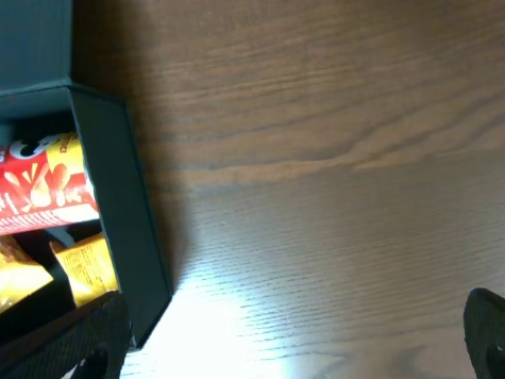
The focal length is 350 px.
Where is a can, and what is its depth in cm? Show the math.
Pixel: (23, 184)
Endpoints: (13, 142), (28, 230)
Span in pixels = √((28 − 13)² + (230 − 142)²) = 89 px
True span ≈ 5.7 cm
Depth = focal length × true span ÷ span in pixels = 350 × 5.7 ÷ 89 = 22.4 cm
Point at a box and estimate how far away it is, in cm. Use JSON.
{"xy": [19, 97], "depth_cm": 20.6}
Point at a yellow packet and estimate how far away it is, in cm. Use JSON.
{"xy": [85, 261], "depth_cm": 24.3}
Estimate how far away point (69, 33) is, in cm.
20.6
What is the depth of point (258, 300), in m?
0.319
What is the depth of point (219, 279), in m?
0.313
